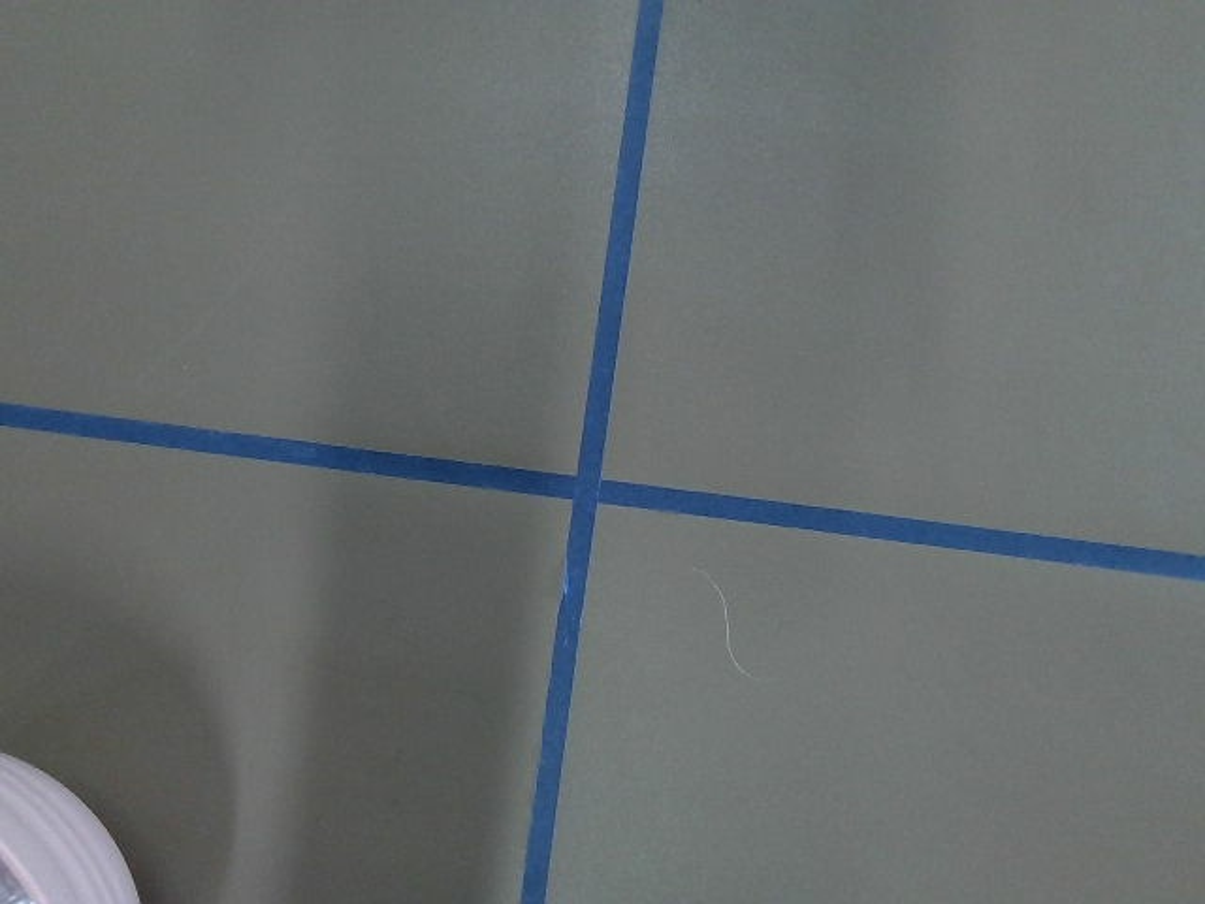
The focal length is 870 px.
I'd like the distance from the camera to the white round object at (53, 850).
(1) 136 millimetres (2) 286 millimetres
2
